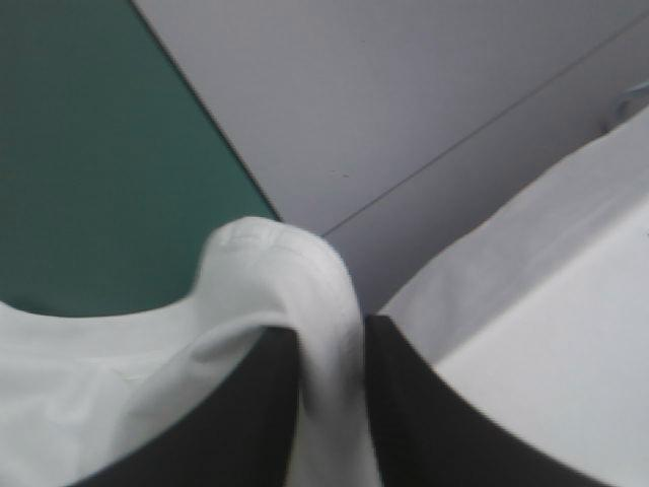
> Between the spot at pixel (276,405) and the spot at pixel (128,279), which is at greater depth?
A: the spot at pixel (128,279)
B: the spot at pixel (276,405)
A
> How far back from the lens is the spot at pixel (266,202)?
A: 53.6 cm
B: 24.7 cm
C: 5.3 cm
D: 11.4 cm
B
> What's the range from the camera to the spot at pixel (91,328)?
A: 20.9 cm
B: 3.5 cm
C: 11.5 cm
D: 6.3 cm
A
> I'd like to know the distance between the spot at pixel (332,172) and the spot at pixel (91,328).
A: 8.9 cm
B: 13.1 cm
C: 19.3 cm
B
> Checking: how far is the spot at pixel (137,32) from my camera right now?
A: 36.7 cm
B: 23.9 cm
B
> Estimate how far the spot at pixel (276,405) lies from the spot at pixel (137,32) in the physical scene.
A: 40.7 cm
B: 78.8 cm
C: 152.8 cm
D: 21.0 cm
D
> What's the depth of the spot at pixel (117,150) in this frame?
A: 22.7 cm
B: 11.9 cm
A
